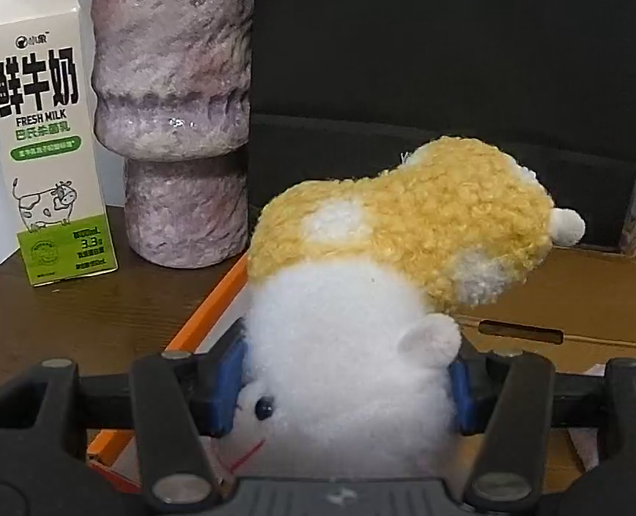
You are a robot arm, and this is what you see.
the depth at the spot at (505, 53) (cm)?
28.8 centimetres

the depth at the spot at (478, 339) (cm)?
34.4 centimetres

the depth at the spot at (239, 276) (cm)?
27.8 centimetres

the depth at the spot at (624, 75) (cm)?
27.1 centimetres

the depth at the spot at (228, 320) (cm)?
26.4 centimetres

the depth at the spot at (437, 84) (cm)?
30.8 centimetres

